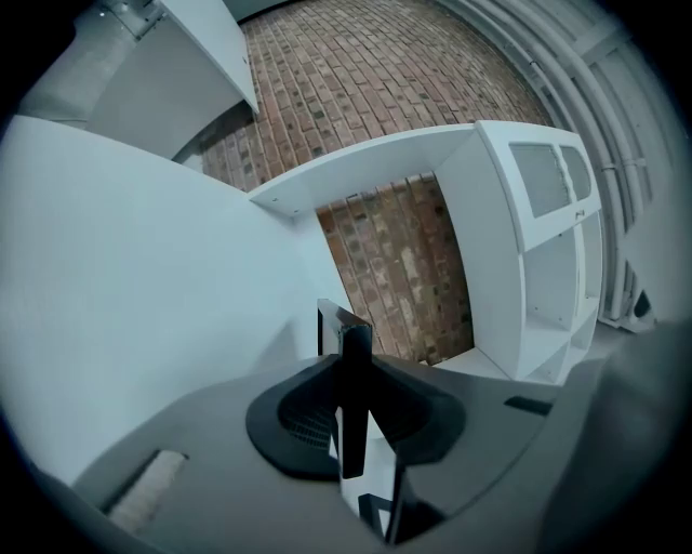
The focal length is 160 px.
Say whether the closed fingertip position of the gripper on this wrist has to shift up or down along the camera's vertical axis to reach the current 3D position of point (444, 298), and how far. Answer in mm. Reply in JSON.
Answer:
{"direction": "down", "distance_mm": 42}

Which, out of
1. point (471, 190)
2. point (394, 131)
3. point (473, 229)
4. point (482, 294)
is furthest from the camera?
point (394, 131)

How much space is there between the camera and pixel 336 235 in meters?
0.593

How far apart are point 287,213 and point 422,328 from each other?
65.8 centimetres

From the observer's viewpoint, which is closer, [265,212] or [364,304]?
[265,212]

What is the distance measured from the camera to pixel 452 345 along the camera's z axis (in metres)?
0.638

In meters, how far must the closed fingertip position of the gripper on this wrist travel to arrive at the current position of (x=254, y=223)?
0.299

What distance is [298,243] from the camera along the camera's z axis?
1.635 ft

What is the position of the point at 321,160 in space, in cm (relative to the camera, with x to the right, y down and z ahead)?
(-5.0, -20.9, 26.5)

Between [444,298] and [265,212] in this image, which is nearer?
[265,212]

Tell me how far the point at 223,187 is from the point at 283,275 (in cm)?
20.3

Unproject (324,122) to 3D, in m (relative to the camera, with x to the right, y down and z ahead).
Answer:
(-0.098, -0.620, 0.527)

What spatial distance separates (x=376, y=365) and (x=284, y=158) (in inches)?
29.66

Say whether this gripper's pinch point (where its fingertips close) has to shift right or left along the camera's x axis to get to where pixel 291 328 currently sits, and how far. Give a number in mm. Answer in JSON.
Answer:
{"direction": "left", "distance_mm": 115}

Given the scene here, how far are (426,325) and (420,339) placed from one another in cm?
6.9

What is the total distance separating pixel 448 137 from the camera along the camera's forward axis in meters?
0.265

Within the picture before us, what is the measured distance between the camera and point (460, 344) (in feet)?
2.086

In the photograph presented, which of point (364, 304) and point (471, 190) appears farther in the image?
point (364, 304)

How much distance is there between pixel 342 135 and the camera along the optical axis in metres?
0.534

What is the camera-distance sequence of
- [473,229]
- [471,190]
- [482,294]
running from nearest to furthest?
[471,190] → [473,229] → [482,294]

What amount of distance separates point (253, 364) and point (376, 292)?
1.645ft

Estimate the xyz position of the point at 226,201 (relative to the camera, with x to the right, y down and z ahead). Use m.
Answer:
(-0.197, -0.117, 0.216)

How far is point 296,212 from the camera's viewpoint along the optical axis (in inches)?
18.68

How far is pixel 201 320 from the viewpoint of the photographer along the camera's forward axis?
129 mm

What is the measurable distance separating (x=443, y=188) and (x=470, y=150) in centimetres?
18.8

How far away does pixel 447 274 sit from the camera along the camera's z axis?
0.592m

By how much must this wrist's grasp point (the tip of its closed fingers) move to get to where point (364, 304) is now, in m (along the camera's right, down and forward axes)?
(0.054, 0.064, 0.518)
